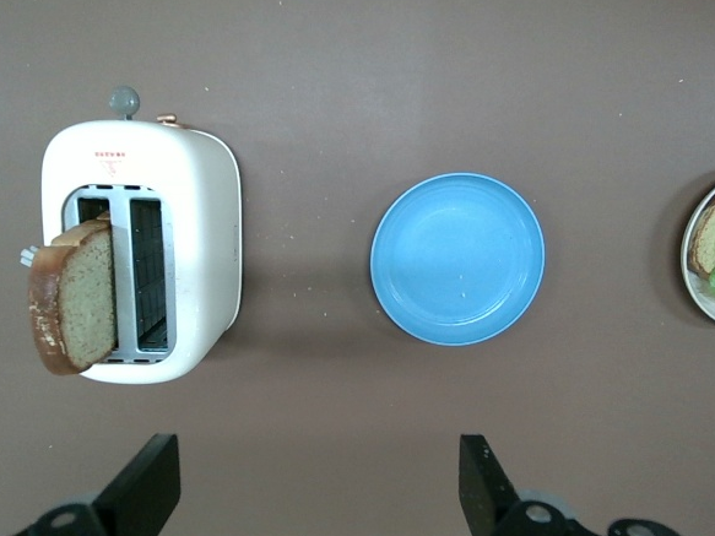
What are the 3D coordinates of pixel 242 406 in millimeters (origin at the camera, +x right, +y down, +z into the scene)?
(-143, 171, 586)

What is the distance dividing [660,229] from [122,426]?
698mm

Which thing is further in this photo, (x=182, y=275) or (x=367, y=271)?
(x=367, y=271)

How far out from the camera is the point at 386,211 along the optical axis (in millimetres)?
525

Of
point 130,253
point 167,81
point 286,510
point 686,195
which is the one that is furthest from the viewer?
point 286,510

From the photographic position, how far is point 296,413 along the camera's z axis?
59.1 centimetres

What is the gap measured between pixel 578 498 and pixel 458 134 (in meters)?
0.498

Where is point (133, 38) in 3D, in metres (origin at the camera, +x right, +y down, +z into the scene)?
(-0.242, -0.247, 0.502)

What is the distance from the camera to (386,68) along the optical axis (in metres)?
0.519

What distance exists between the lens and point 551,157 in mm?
544

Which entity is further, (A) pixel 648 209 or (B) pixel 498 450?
(B) pixel 498 450

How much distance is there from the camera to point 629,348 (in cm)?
59.2

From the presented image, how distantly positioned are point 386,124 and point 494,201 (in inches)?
5.88

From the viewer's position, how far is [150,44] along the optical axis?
504 mm

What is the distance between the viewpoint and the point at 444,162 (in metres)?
0.541

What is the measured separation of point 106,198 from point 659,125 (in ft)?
1.909

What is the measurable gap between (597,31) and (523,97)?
0.106 metres

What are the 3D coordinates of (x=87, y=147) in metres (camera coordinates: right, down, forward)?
(-0.211, -0.094, 0.365)

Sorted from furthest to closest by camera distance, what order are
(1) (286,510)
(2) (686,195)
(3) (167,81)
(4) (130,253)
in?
1. (1) (286,510)
2. (2) (686,195)
3. (3) (167,81)
4. (4) (130,253)

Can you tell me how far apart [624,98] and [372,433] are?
0.494 meters

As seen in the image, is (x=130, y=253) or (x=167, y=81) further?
(x=167, y=81)

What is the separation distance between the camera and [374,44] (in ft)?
1.685

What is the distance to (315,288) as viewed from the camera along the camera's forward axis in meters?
0.562
